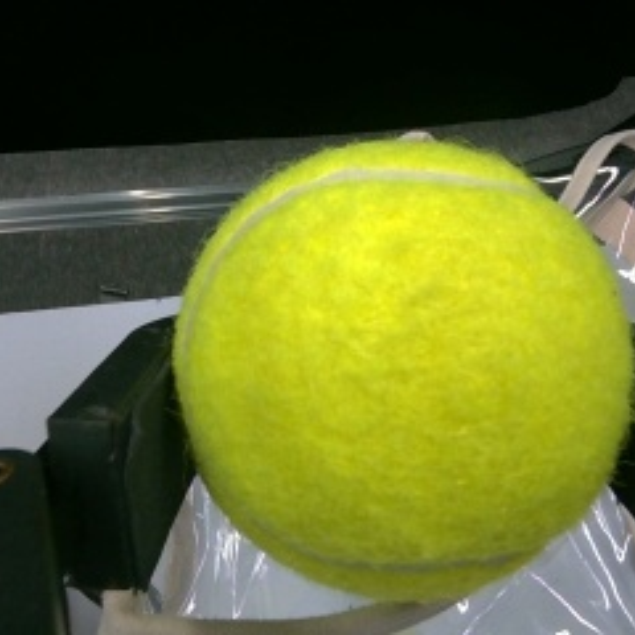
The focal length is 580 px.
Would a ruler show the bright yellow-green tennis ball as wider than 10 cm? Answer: No
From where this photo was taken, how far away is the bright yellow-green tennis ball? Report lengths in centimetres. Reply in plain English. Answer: 6.4 cm.
